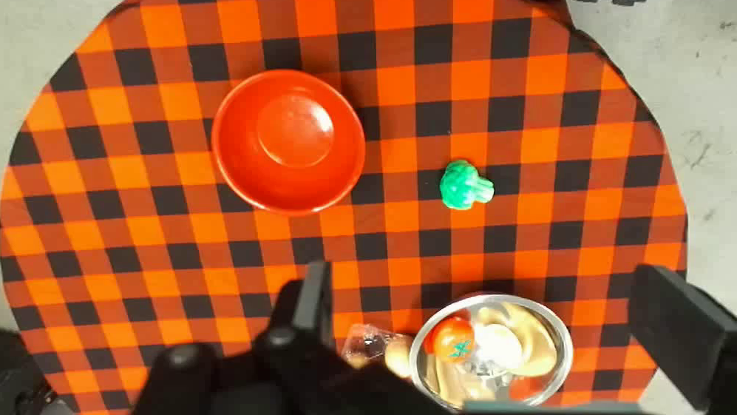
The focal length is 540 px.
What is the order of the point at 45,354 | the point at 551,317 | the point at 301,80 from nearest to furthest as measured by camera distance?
the point at 301,80, the point at 551,317, the point at 45,354

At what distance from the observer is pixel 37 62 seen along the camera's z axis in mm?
1394

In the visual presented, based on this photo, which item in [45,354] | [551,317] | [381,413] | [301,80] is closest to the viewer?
[381,413]

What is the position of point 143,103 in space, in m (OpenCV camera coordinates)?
(-0.257, -0.119, 0.628)

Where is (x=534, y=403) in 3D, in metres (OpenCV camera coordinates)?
(0.228, 0.270, 0.737)

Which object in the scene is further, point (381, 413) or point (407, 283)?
point (407, 283)

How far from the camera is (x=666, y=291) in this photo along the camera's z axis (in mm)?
141

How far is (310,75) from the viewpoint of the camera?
0.552 metres

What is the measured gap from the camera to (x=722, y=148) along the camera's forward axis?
1.343 m

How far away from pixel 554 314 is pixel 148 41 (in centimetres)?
56.9

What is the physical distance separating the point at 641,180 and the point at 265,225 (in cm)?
45.7

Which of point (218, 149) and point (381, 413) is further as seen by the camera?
point (218, 149)

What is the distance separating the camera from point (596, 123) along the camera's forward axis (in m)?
0.607

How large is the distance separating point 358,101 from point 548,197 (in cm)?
25.3

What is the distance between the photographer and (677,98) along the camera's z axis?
1297 millimetres

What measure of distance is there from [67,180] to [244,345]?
31.4 centimetres

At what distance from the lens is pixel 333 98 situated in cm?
57.6

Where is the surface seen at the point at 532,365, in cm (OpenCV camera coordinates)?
(21.9, 21.0, 71.4)

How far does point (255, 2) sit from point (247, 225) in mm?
264

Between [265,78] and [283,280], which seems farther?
[283,280]

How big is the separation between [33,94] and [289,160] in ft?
3.715

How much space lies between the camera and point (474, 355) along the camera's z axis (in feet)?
2.354

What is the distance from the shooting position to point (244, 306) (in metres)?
0.742
